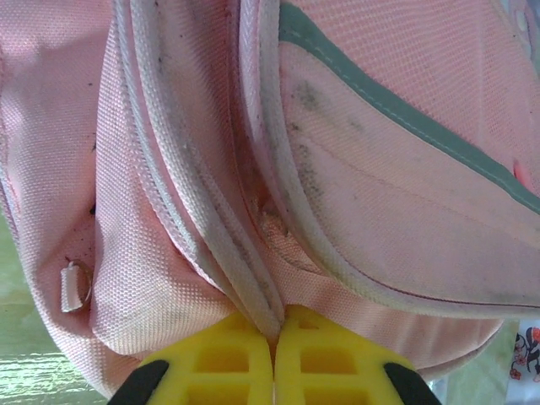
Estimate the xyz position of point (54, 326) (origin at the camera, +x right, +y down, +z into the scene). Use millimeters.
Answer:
(-59, 34, 89)

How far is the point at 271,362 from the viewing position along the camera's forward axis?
0.066 m

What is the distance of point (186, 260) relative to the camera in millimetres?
81

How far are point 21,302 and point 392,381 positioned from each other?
0.540 ft

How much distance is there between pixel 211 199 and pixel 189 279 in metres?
0.023

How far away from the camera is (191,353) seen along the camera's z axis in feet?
0.221

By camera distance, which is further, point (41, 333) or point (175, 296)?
point (41, 333)

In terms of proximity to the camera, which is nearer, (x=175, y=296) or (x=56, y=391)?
(x=175, y=296)

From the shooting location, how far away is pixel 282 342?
7.1 cm

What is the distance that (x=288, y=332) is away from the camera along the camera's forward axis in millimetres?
75

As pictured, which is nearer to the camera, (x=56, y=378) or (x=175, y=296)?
(x=175, y=296)

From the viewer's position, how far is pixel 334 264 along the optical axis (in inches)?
3.48

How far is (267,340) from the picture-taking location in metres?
0.072

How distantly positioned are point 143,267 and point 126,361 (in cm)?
3.6

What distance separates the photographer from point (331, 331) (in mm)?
76

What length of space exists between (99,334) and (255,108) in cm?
7.3

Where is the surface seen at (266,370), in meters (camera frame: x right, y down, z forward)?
(-0.001, 0.031, 0.062)
